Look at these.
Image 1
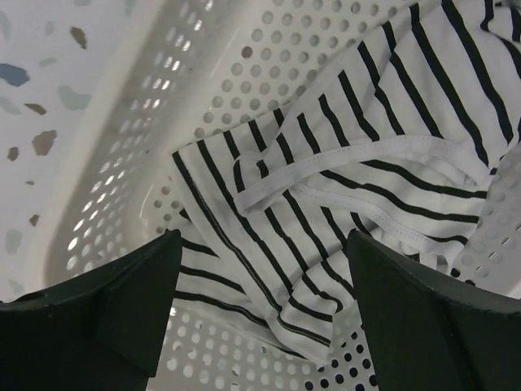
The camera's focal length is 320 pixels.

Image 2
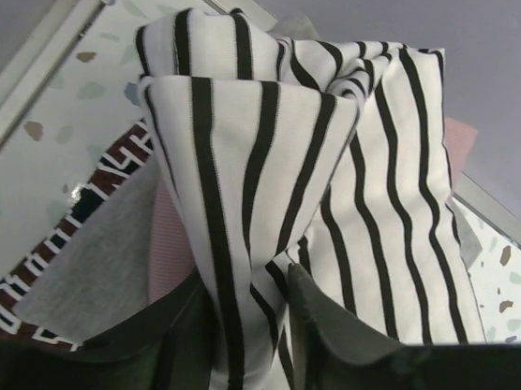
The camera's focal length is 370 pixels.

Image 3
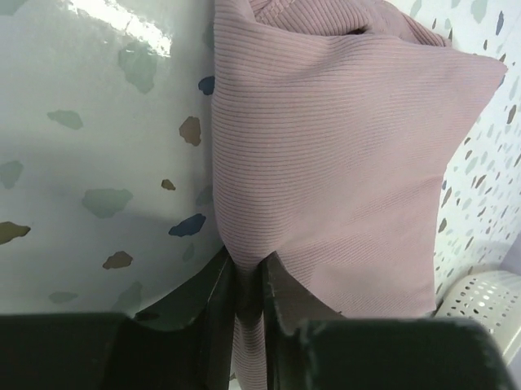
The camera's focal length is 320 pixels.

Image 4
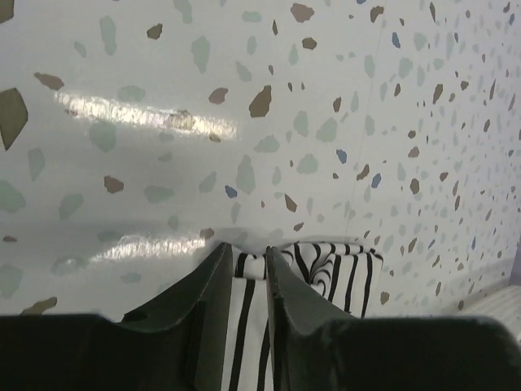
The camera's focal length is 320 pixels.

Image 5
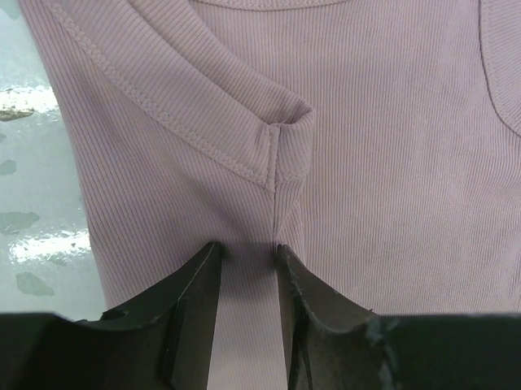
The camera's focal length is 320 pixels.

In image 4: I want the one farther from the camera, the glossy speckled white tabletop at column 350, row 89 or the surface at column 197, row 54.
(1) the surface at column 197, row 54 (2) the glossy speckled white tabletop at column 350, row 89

(2) the glossy speckled white tabletop at column 350, row 89

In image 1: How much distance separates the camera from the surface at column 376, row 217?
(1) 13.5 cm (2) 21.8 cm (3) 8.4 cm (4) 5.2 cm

(2) 21.8 cm

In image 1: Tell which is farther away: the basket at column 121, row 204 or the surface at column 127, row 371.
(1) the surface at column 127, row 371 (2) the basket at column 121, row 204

(2) the basket at column 121, row 204

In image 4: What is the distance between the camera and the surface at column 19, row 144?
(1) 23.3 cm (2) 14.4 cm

(2) 14.4 cm

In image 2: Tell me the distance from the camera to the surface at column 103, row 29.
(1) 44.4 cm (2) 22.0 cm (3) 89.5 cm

(2) 22.0 cm

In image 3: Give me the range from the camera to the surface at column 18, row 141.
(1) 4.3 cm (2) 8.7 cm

(2) 8.7 cm

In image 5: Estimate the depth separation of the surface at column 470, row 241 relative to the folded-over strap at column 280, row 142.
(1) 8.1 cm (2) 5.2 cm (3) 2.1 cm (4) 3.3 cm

(2) 5.2 cm

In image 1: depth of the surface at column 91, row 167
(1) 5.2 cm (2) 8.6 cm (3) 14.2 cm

(3) 14.2 cm

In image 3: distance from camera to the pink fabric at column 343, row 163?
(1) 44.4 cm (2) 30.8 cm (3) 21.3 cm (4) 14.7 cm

(4) 14.7 cm

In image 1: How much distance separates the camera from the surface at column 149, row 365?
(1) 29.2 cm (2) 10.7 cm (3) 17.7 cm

(2) 10.7 cm

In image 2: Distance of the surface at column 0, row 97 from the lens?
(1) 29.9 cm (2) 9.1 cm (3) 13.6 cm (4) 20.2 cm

(4) 20.2 cm

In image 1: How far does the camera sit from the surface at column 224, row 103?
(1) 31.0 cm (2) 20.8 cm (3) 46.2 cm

(2) 20.8 cm

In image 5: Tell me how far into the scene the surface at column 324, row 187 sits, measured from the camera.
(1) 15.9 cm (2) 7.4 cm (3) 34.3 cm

(1) 15.9 cm

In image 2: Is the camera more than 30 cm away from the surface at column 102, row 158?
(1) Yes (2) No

(2) No

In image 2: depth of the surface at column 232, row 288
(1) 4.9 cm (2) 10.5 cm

(2) 10.5 cm

